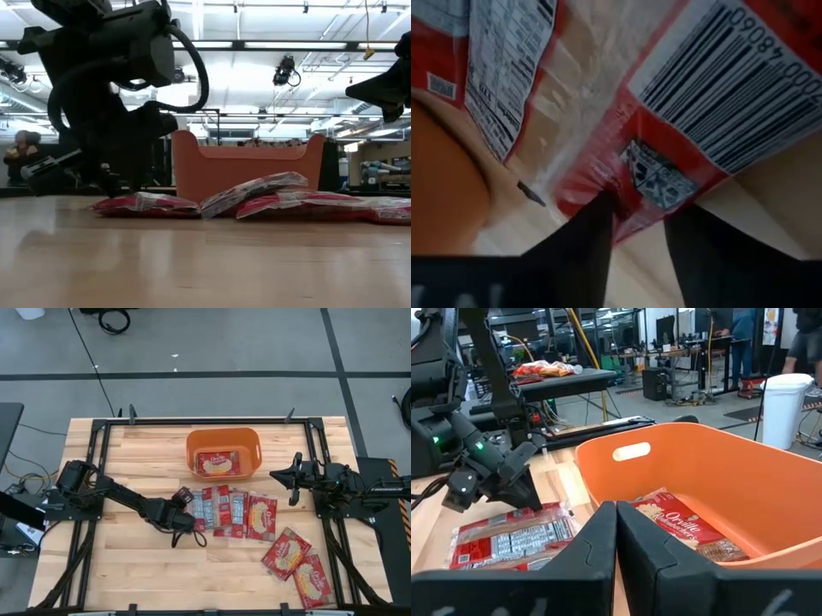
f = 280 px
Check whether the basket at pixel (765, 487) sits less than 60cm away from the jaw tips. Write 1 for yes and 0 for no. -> 1
